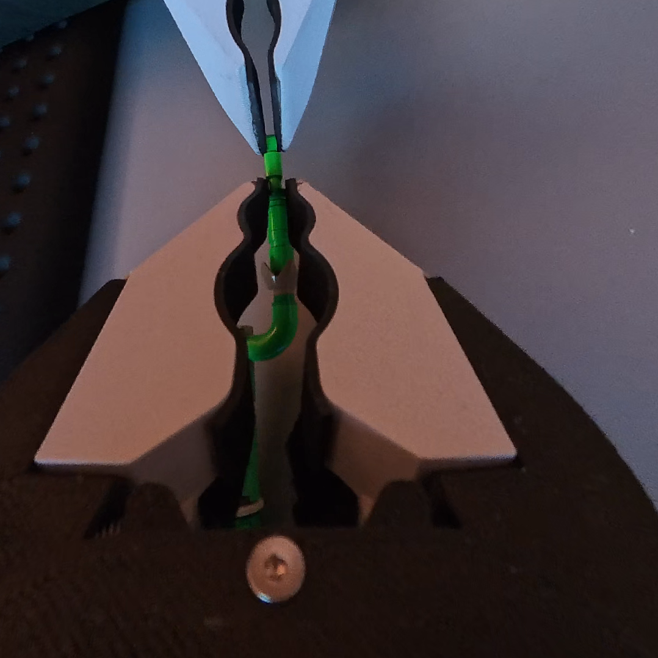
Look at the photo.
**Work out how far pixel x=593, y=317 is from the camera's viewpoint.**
That's 15.5 cm.

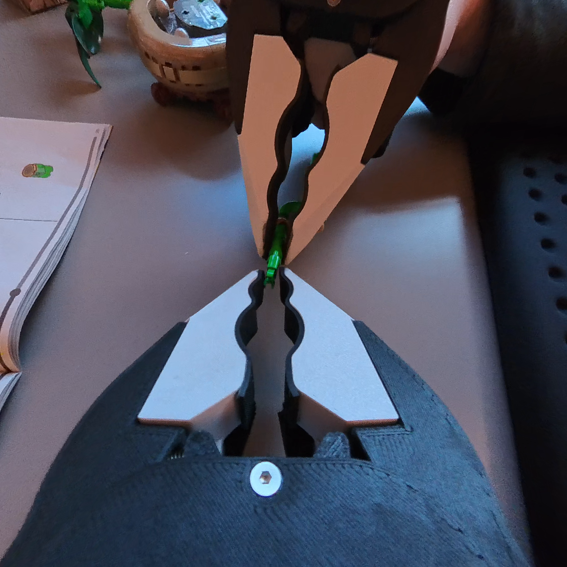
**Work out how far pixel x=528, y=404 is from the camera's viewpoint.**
That's 14.4 cm.

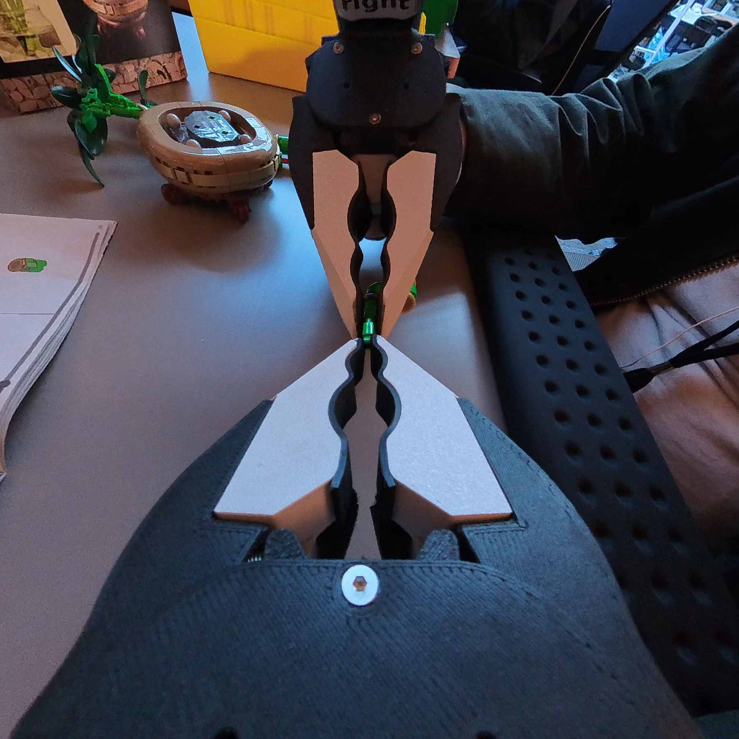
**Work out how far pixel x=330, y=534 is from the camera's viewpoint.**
That's 15.8 cm.

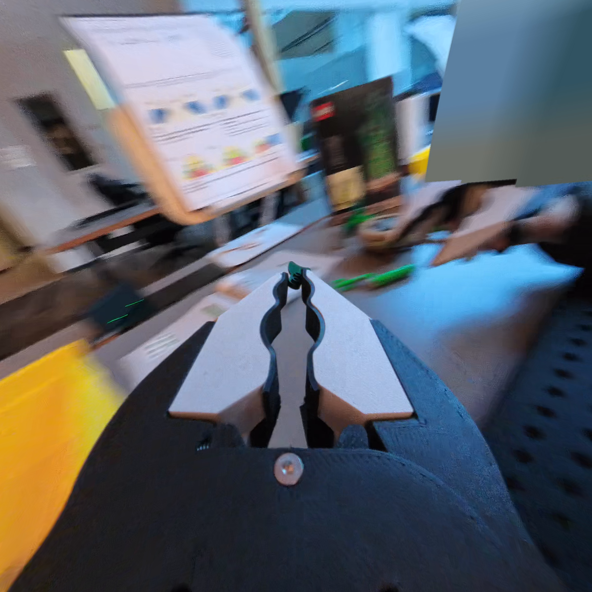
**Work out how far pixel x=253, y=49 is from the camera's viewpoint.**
That's 264.2 cm.

